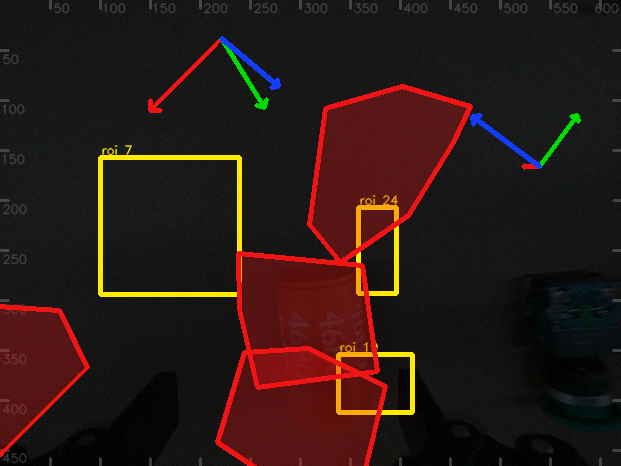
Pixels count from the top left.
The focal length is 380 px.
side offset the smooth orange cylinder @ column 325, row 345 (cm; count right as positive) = 1.6
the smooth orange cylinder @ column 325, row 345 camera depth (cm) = 18.6
